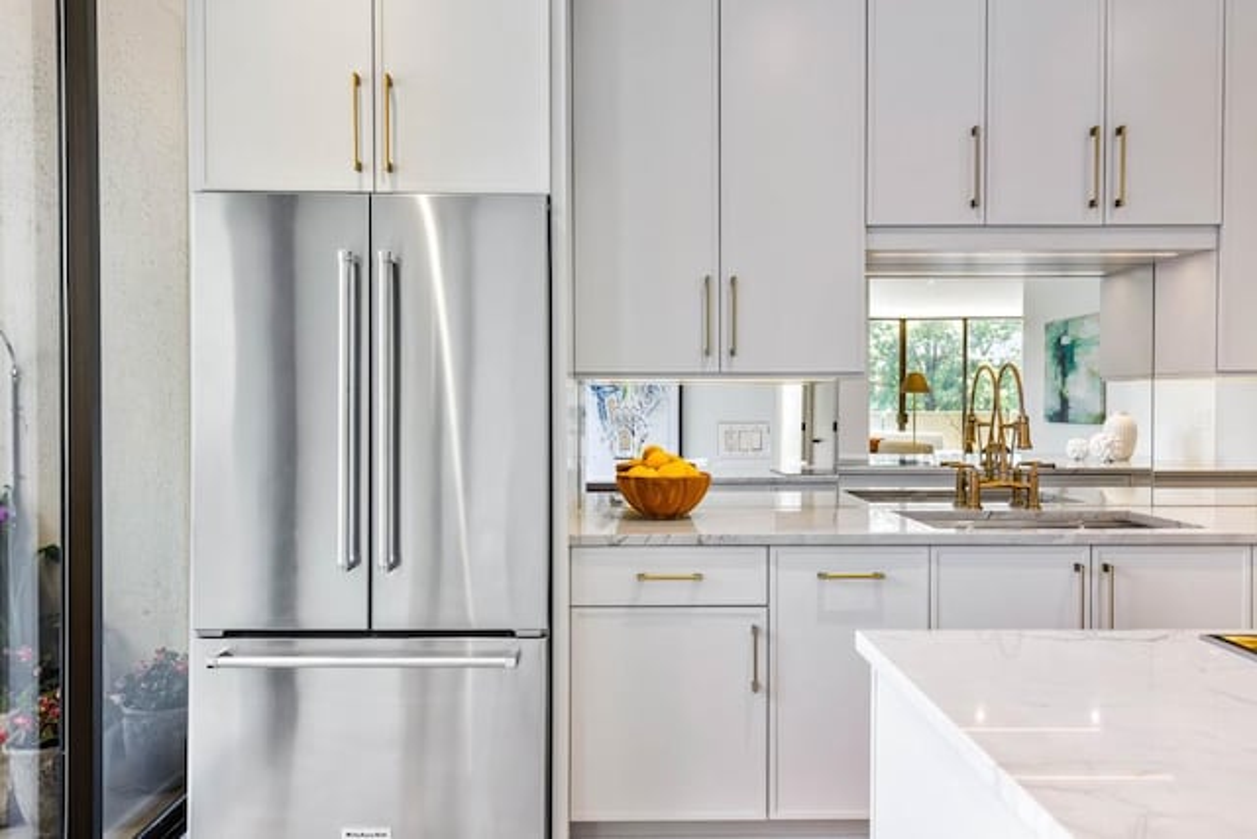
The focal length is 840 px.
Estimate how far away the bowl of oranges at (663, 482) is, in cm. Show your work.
Opposite edges: (615, 482), (711, 482)
Real size ≈ 28.1 cm
Size in the image = 711 - 615 = 96 px
Depth = focal length * real size / size in the image = 840 * 28.1 / 96 = 245.9 cm
